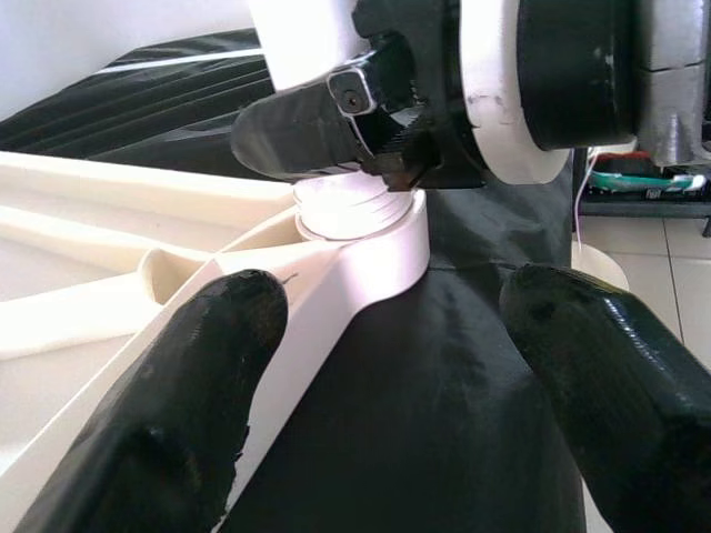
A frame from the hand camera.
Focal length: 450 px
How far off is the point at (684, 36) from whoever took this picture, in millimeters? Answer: About 82 mm
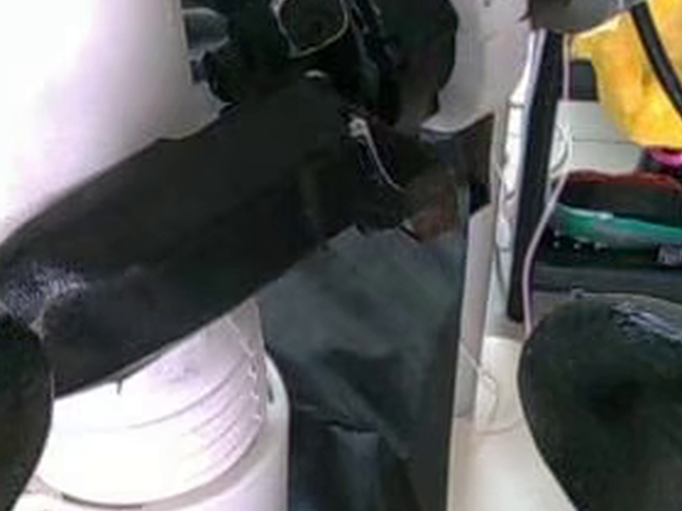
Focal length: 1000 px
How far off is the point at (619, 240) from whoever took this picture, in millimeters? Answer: About 1071 mm
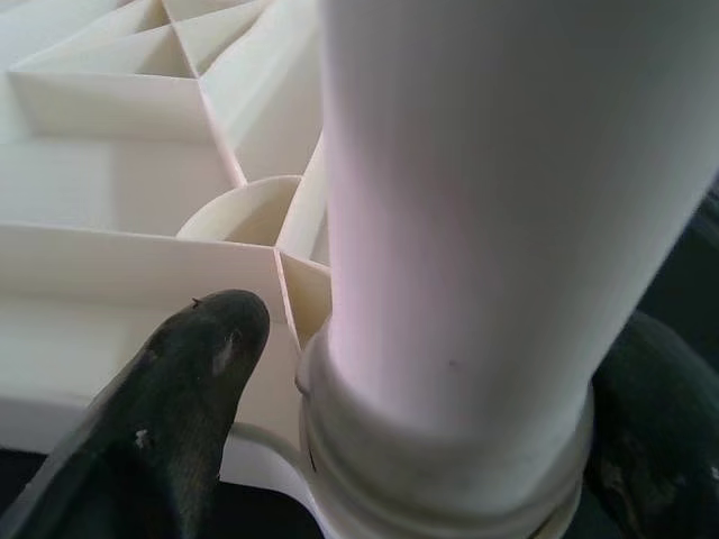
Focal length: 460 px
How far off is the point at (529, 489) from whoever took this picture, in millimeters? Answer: About 63 mm
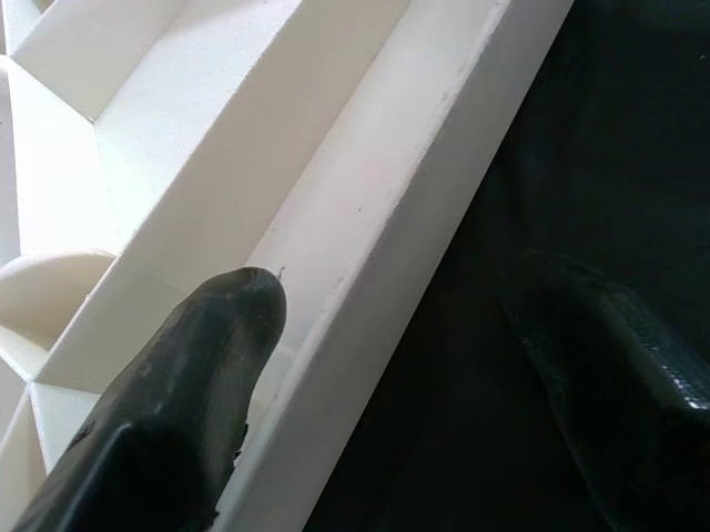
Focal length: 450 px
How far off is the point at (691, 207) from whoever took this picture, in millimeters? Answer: About 104 mm
